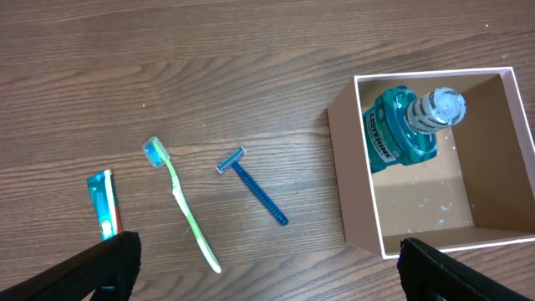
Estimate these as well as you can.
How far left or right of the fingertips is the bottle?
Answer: right: 12.3 centimetres
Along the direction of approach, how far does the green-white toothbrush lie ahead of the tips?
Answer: 24.2 centimetres
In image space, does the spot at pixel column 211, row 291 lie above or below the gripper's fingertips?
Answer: below
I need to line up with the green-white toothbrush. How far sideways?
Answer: left: 14.6 centimetres
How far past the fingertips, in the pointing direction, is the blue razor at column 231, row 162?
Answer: 23.3 centimetres
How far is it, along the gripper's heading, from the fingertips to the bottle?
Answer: 16.1 centimetres
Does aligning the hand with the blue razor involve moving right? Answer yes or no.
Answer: no
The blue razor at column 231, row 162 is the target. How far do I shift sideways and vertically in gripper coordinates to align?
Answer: left: 4.7 centimetres, down: 9.3 centimetres
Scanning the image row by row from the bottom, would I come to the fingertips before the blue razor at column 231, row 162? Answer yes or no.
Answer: yes
